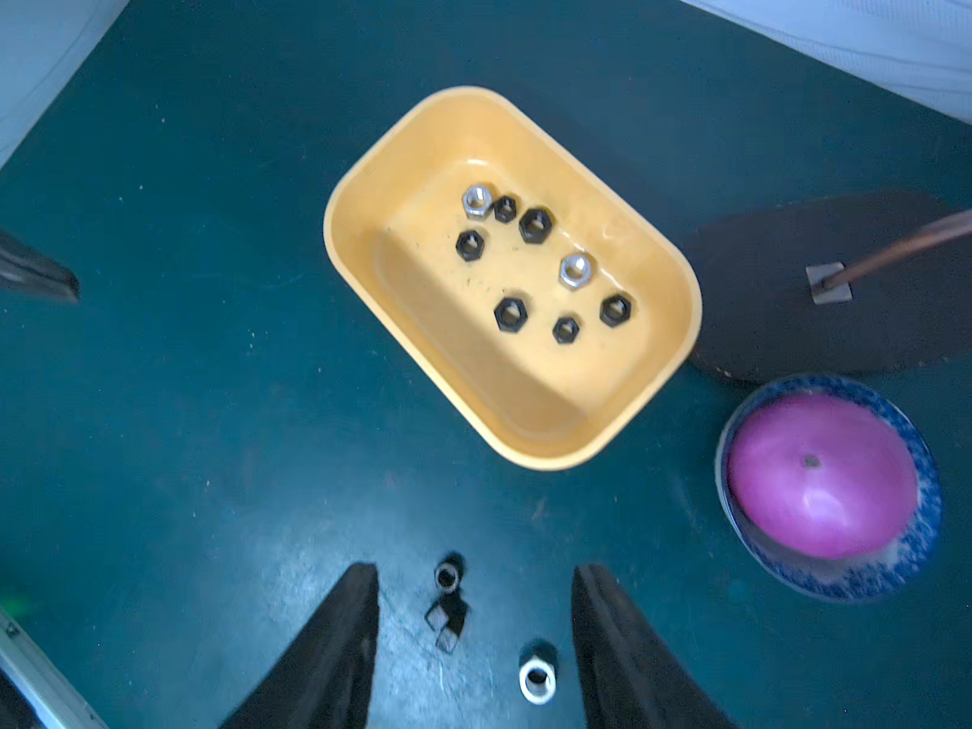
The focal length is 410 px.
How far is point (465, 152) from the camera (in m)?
0.338
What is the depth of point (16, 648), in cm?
32.1
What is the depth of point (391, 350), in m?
0.340
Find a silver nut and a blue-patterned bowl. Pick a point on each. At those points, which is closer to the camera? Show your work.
Silver nut: at (475, 198), depth ≈ 34.3 cm
Blue-patterned bowl: at (861, 578), depth ≈ 23.0 cm
Compare the depths: 23.0 < 34.3
Closer to the camera: blue-patterned bowl
